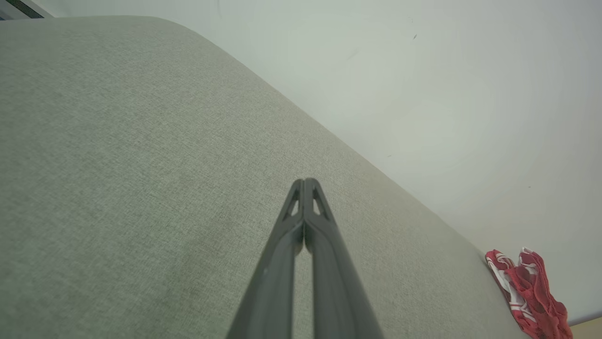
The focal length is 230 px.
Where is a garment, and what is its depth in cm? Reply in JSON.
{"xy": [529, 294], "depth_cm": 44.8}
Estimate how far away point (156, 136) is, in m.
0.204
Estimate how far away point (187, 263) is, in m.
0.161
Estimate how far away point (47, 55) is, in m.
0.195
